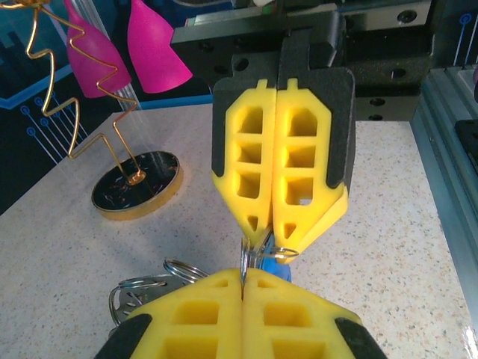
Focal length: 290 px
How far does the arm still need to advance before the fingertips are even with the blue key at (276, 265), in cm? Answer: Approx. 2cm
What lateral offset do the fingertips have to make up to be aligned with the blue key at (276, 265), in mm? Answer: Right by 13mm
